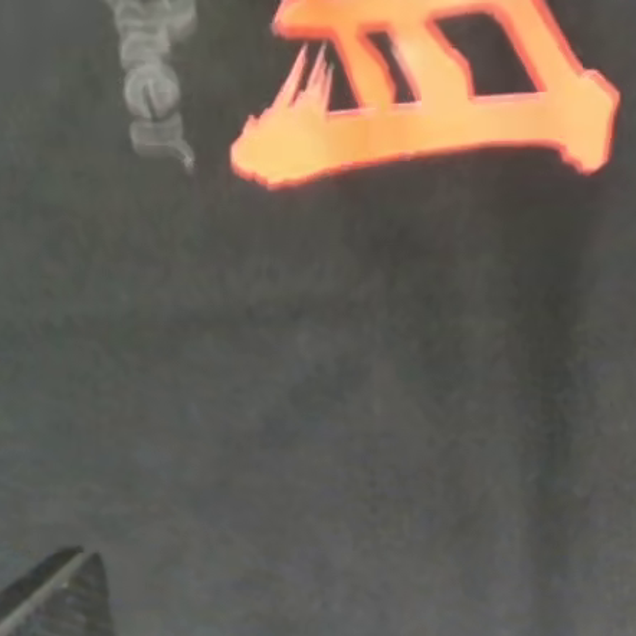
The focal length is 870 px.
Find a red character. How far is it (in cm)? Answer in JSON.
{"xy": [422, 101], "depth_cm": 14.5}
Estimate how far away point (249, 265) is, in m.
0.157
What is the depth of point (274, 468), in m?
0.167
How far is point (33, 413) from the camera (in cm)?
17.0
